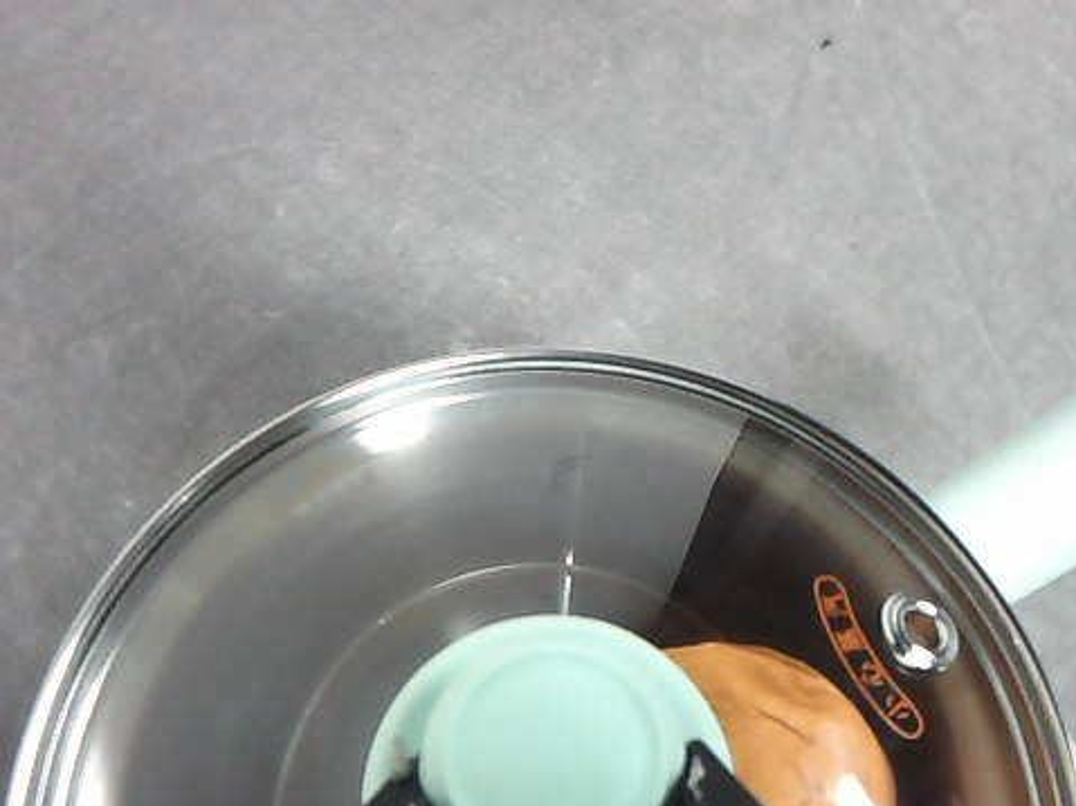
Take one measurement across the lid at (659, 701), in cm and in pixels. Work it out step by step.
Physical size ≈ 15.8 cm
Endpoints: (37, 706), (1050, 699)
Apparent size = sqrt((1050 - 37)^2 + (706 - 699)^2) = 1013 px
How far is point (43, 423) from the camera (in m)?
0.331
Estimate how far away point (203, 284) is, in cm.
34.8
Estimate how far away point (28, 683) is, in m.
0.304
